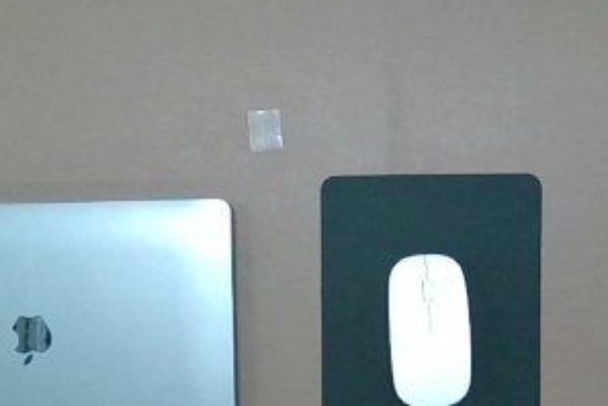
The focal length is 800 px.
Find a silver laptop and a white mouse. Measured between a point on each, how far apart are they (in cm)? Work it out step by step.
Silver laptop: at (35, 341), depth ≈ 60.0 cm
White mouse: at (426, 283), depth ≈ 58.5 cm
Offset in the image plane ≈ 29.7 cm
Depth offset = 60.0 − 58.5 = 1.5 cm
Total distance = √(offset in the image plane² + depth offset²) = √(29.7² + 1.5²) = 29.7 cm
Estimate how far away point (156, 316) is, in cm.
59.4
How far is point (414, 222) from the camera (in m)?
0.590
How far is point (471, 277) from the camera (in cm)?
59.0
